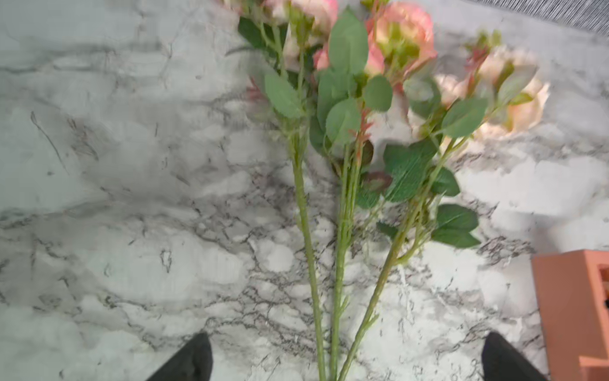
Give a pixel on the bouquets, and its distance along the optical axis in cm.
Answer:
(346, 206), 24.7 cm

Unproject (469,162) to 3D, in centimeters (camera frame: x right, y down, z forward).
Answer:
(17.4, -2.7, 29.1)

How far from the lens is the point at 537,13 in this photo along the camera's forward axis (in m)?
0.382

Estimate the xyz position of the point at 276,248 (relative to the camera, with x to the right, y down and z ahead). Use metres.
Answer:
(-0.021, 0.043, 0.245)

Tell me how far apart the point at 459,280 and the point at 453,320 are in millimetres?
33

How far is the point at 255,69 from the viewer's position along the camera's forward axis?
291 mm

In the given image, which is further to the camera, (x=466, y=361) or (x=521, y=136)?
(x=521, y=136)

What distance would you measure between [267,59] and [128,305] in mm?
216

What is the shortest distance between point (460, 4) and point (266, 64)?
0.891 ft

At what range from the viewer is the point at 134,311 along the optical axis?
0.223 m

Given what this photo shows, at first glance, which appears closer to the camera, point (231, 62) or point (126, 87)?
point (126, 87)

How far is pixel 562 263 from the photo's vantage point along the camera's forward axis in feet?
0.772

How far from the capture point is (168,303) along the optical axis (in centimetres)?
22.6

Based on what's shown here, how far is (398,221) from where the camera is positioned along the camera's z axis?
10.41 inches

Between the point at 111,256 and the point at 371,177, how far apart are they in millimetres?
205

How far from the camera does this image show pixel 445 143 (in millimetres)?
273

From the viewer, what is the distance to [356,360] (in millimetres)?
227

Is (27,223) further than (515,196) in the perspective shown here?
No
